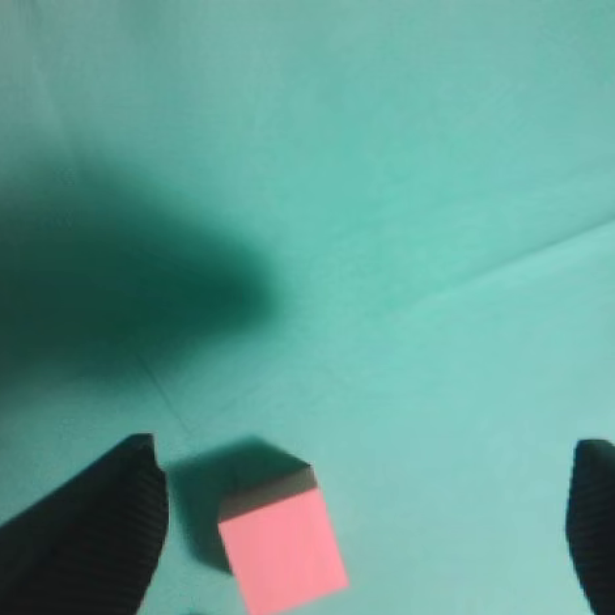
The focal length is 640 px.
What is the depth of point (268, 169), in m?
0.206
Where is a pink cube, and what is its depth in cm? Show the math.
Location: (276, 529)
Edge pixels: (259, 487), (303, 602)
Apparent size = √((303 − 259)² + (602 − 487)²) = 123 px
Real size ≈ 3.5 cm
Depth = focal length × real size / apparent size = 640 × 3.5 / 123 = 18.2 cm
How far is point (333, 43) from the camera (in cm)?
21.0
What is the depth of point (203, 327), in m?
0.203
